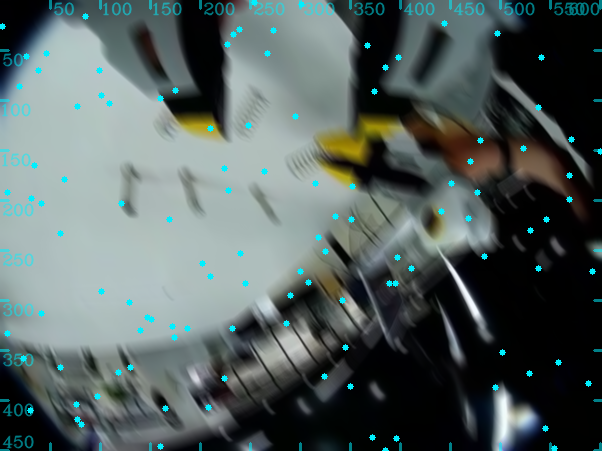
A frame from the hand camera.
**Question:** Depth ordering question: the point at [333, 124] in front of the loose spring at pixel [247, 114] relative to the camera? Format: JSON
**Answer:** {"value": false}

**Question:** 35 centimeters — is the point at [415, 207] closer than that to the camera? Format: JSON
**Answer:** {"value": true}

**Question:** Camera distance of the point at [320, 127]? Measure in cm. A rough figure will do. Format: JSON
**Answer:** {"value_cm": 27}

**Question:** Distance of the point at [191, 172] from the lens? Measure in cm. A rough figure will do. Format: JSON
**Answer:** {"value_cm": 21}

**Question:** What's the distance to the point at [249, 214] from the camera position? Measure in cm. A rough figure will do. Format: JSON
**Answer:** {"value_cm": 34}

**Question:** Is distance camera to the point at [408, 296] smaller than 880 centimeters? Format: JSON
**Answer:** {"value": true}

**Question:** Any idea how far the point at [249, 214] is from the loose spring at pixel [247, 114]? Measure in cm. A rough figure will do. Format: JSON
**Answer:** {"value_cm": 18}

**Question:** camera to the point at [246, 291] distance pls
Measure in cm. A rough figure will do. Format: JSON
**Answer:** {"value_cm": 65}

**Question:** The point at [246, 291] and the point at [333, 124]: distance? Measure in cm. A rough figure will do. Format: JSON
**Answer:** {"value_cm": 59}

